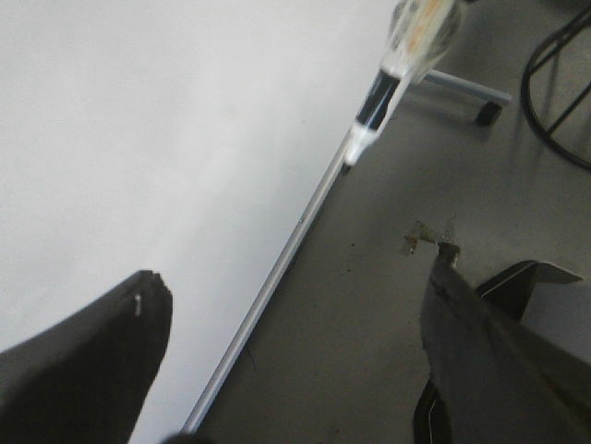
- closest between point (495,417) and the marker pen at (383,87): point (495,417)
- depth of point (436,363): 0.105 m
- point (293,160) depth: 0.481 m
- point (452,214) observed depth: 1.127 m
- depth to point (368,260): 1.124 m
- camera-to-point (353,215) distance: 1.170 m
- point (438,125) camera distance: 1.216 m
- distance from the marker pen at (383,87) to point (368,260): 0.964 m
